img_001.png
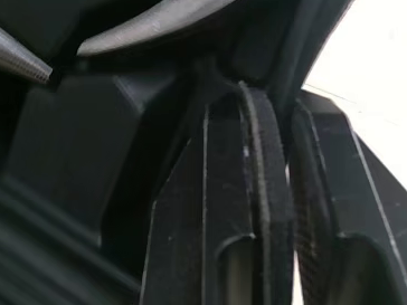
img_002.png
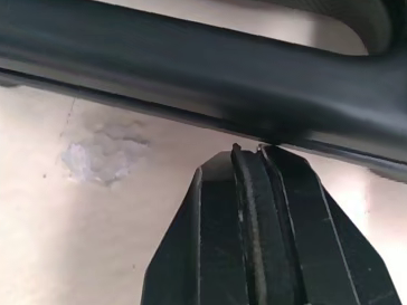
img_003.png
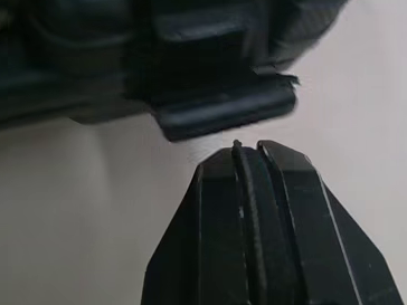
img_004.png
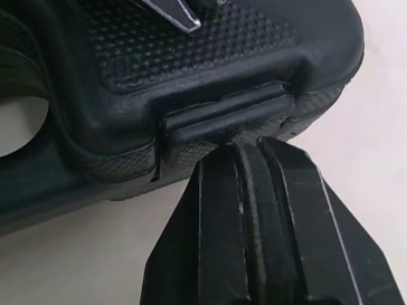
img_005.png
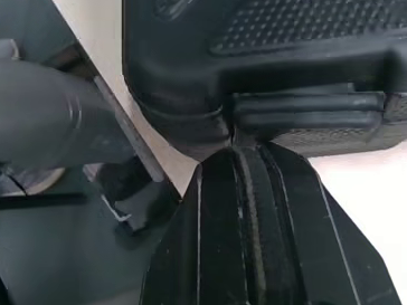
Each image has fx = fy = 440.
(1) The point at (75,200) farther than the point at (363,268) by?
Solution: around 0.83 m
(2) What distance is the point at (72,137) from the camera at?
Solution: around 0.43 m
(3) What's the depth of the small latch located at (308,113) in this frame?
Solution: around 0.09 m
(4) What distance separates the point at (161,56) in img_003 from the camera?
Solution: around 0.07 m
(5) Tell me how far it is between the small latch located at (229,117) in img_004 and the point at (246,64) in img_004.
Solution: around 0.01 m
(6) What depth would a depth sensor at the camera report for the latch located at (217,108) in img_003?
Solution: around 0.08 m
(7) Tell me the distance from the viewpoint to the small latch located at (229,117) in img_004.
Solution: around 0.09 m
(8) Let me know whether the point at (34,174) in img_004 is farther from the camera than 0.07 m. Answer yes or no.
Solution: yes
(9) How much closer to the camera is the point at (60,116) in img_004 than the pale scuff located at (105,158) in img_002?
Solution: 0.03 m
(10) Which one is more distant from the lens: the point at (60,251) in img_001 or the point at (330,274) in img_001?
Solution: the point at (60,251) in img_001
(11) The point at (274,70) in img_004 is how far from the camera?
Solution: around 0.09 m
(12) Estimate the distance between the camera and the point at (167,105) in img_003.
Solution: around 0.08 m
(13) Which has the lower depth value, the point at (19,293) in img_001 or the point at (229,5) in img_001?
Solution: the point at (229,5) in img_001
